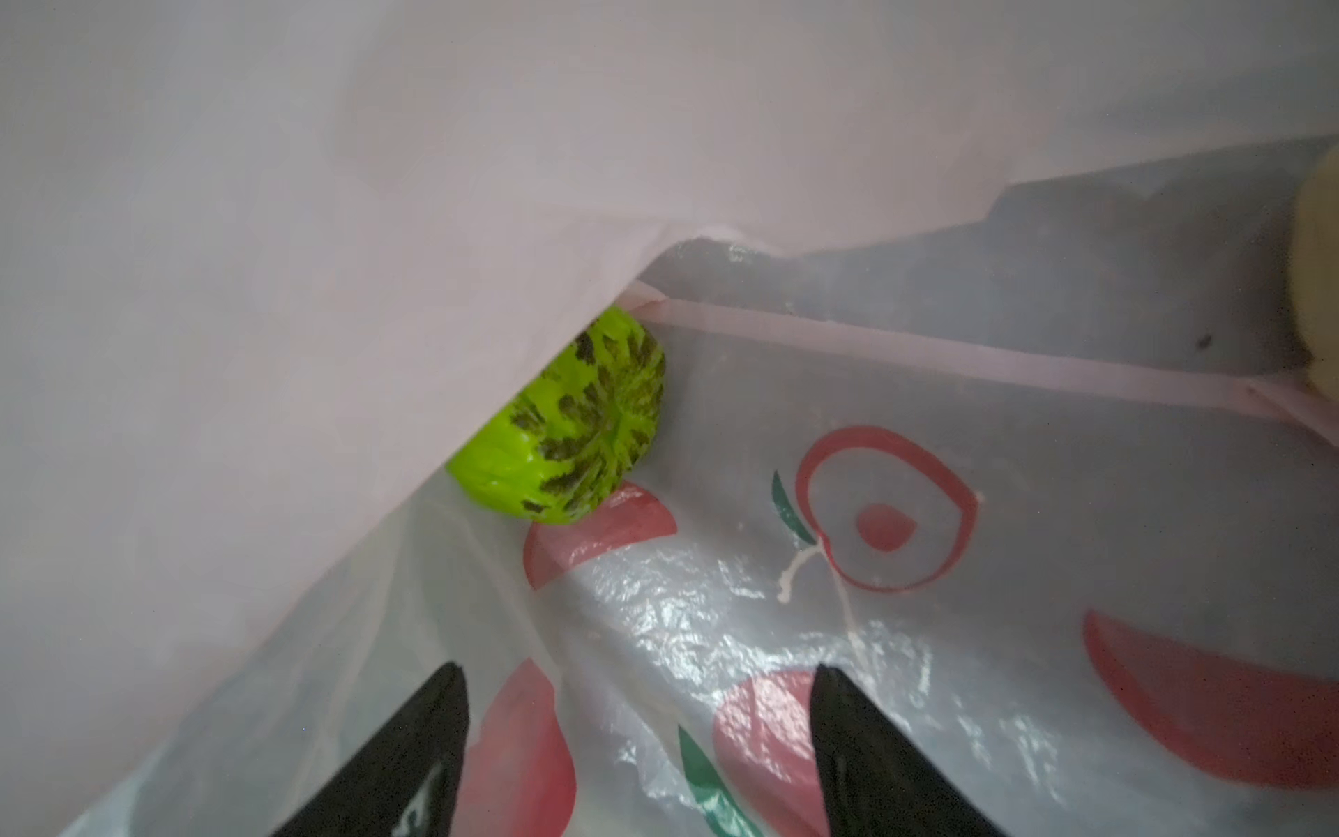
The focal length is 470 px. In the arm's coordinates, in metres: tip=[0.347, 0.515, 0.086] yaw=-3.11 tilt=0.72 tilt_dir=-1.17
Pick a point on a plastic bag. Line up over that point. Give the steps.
Plastic bag: at (942, 508)
Spot straight below the gripper: (698, 615)
Error right in the image ≈ 0.076 m
Error up in the image ≈ 0.033 m
Image right, in the arm's axes = (cos(yaw), sin(yaw)) = (cos(-3.11), sin(-3.11)) = (-1.000, -0.032)
Image up, in the arm's axes = (-sin(yaw), cos(yaw)) = (0.032, -1.000)
Move = error right × image right + error up × image up = 0.076 × (-1.000, -0.032) + 0.033 × (0.032, -1.000) = (-0.075, -0.035) m
Target = tip + move = (0.347, 0.515) + (-0.075, -0.035) = (0.272, 0.480) m
Length of the move = √((-0.075)² + (-0.035)²) = 0.083 m
Already lined up (within 0.02 m)? 0.083 ≥ 0.02, so no
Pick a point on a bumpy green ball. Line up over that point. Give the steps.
Bumpy green ball: at (572, 427)
Spot straight below the gripper: (698, 615)
Error right in the image ≈ -0.025 m
Error up in the image ≈ 0.055 m
Image right, in the arm's axes = (cos(yaw), sin(yaw)) = (cos(-3.11), sin(-3.11)) = (-1.000, -0.032)
Image up, in the arm's axes = (-sin(yaw), cos(yaw)) = (0.032, -1.000)
Move = error right × image right + error up × image up = -0.025 × (-1.000, -0.032) + 0.055 × (0.032, -1.000) = (0.027, -0.054) m
Target = tip + move = (0.347, 0.515) + (0.027, -0.054) = (0.374, 0.461) m
Length of the move = √(0.027² + (-0.054)²) = 0.060 m
Already lined up (within 0.02 m)? 0.060 ≥ 0.02, so no
